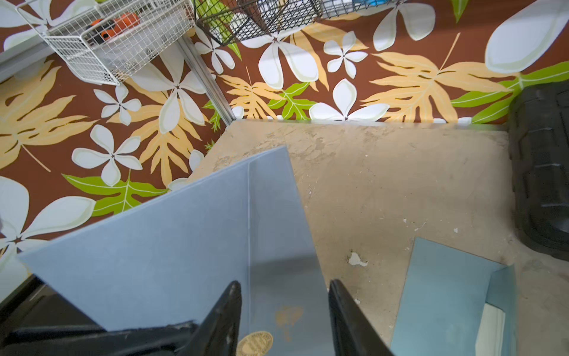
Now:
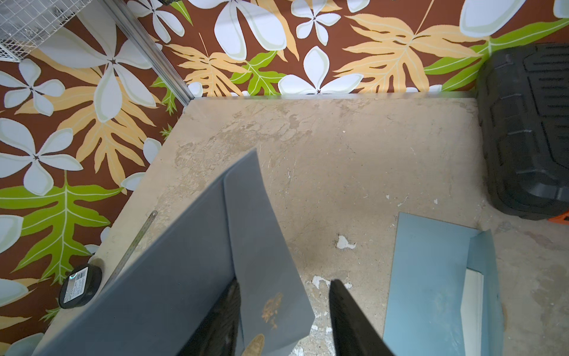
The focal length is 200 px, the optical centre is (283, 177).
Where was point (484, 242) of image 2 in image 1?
[507, 277]
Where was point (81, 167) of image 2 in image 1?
[141, 168]
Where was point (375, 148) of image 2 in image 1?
[396, 173]
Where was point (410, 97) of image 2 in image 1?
[438, 127]
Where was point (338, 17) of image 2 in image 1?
[365, 55]
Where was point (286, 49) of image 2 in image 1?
[318, 81]
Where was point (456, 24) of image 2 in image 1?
[481, 61]
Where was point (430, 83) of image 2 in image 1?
[459, 115]
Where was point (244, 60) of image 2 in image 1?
[281, 89]
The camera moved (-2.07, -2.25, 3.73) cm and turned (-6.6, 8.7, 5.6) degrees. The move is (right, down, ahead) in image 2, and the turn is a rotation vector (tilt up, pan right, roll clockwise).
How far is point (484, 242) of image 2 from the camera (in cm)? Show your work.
Same point in image 1: (507, 277)
Lens distortion: small, but non-square pixels can throw off triangulation
Depth ≈ 28.7 cm
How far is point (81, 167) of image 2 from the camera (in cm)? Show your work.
Same point in image 1: (141, 168)
Lens distortion: small
With the camera's turn undone = (141, 168) rotated by (6.6, -8.7, -5.6) degrees = (86, 160)
Shift in y = 160 - 167 = -7 px, too small to triangulate
Depth ≈ 48.1 cm
